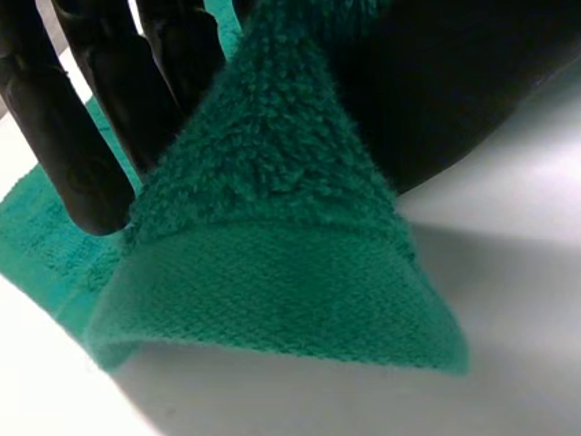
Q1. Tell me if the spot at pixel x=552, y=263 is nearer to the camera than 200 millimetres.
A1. Yes

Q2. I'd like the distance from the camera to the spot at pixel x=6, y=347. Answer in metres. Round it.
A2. Approximately 0.21 metres

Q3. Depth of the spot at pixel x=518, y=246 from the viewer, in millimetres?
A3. Approximately 121 millimetres

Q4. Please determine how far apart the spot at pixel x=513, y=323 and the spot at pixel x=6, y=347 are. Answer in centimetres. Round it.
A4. Approximately 20 centimetres

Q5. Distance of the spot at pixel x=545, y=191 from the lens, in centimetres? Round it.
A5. Approximately 13 centimetres

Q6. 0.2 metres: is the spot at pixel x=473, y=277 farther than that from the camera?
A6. No

